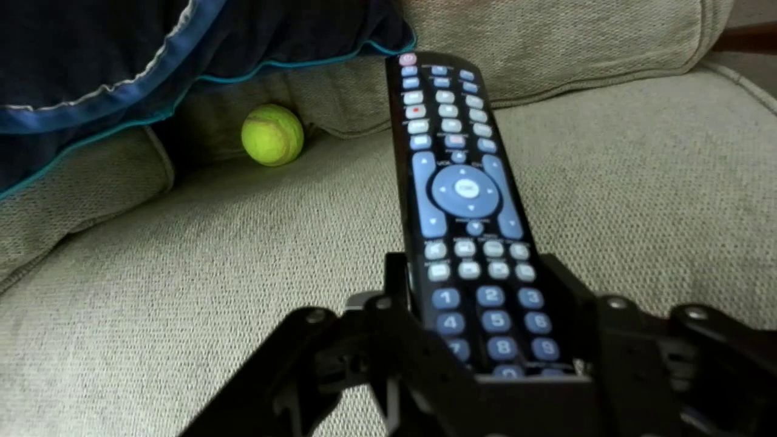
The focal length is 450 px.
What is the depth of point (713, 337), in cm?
10.7
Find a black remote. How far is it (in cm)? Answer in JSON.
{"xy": [467, 188], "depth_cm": 17.3}
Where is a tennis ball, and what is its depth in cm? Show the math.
Position in the image: (272, 135)
Endpoints: (240, 135), (303, 135)
Size in the image = 303 − 240 = 63 px
Actual size ≈ 6.4 cm
Depth = focal length × actual size ÷ size in the image = 450 × 6.4 ÷ 63 = 45.7 cm
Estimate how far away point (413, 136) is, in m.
0.190
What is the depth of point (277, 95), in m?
0.466
